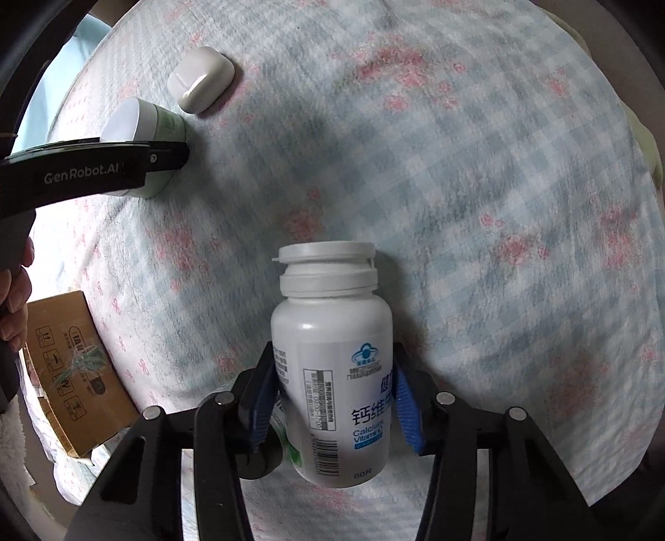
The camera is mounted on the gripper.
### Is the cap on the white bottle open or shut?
shut

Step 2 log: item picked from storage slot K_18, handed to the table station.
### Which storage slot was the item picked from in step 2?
K_18

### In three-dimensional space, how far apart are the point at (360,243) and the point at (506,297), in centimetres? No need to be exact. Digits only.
7

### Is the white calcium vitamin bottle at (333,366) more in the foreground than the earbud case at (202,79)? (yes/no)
Yes.

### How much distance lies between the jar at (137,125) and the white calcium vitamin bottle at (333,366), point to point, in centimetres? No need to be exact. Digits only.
16

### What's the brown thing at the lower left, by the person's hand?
a cardboard box

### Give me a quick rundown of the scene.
A black gripper with blue pads is holding a white bottle over a blue-and-white checked cloth with pink flowers. A small white case, a white-capped container and a brown box are also on the cloth. A second black device and someone's fingers show at the left edge.

